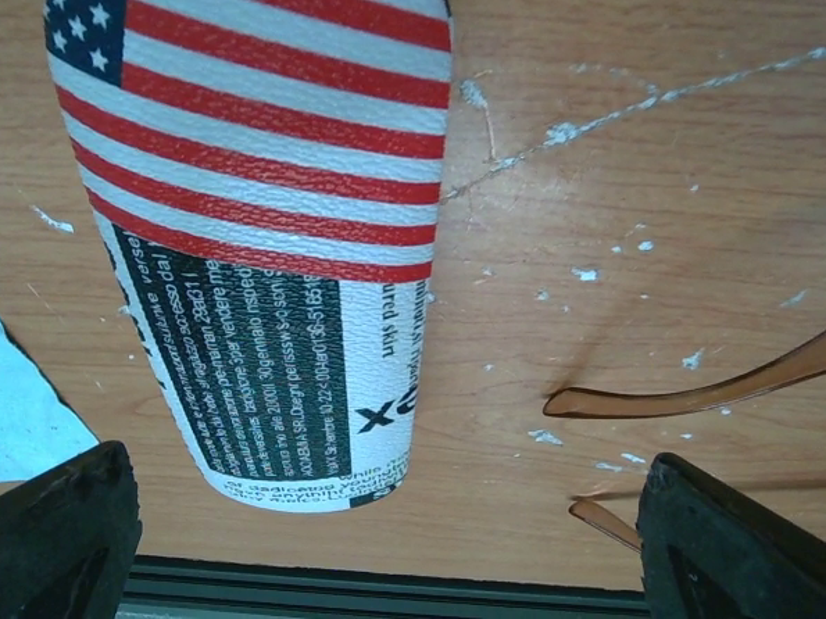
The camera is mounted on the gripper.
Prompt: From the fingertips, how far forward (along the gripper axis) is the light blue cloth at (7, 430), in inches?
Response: 3.2 inches

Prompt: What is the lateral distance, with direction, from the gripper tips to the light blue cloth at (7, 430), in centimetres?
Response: left by 14.3 centimetres

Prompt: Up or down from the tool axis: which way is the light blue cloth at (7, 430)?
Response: down

